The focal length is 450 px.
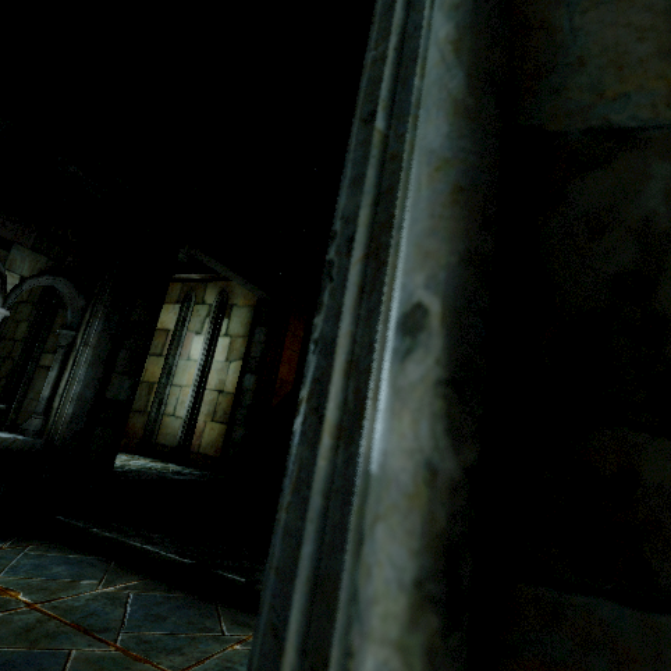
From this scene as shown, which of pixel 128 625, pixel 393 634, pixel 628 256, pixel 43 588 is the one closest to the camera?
pixel 393 634

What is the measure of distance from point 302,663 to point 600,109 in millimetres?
457

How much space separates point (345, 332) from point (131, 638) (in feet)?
12.0

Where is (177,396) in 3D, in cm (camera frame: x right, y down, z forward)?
(-340, 126, 991)

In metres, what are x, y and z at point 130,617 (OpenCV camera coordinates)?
(-1.49, 2.04, 3.48)

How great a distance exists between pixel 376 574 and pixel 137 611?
4148 mm

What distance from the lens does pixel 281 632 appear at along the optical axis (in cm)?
37

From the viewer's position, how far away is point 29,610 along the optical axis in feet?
10.9

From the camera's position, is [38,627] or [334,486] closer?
[334,486]

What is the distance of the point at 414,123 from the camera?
14.8 inches

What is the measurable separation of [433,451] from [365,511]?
0.06 metres

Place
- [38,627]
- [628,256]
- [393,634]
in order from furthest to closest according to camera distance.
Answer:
[38,627], [628,256], [393,634]

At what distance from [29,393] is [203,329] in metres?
4.64

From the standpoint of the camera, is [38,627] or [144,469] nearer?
[38,627]

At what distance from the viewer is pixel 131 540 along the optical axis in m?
4.78

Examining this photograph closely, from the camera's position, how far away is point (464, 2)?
336 millimetres

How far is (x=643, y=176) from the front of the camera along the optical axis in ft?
0.92

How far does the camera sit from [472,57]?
32 centimetres

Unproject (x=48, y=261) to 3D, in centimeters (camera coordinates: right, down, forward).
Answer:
(-329, -88, 520)

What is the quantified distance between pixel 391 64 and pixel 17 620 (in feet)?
13.4

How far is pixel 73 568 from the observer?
14.0 ft

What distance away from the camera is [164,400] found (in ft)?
32.7

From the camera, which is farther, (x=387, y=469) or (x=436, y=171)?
(x=436, y=171)
